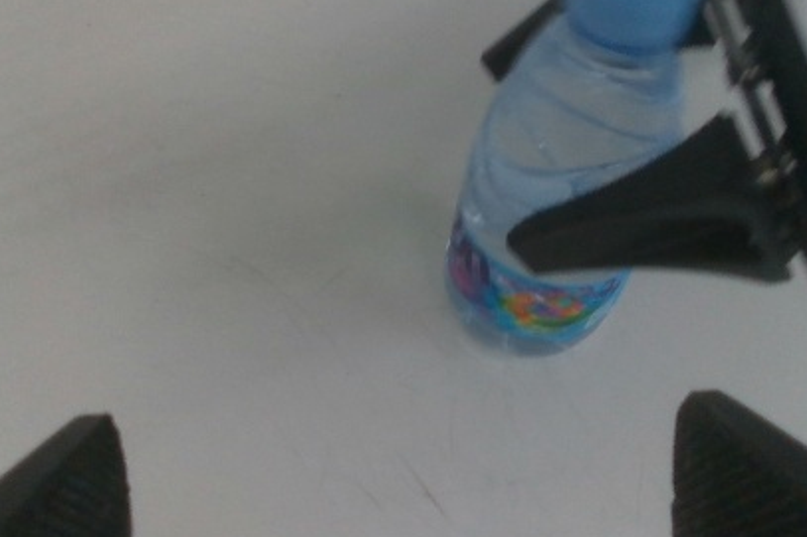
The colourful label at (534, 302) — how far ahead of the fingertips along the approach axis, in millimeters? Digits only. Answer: 158
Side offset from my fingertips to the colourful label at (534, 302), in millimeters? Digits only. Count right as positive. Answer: 45
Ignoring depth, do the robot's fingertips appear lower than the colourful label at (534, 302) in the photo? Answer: yes
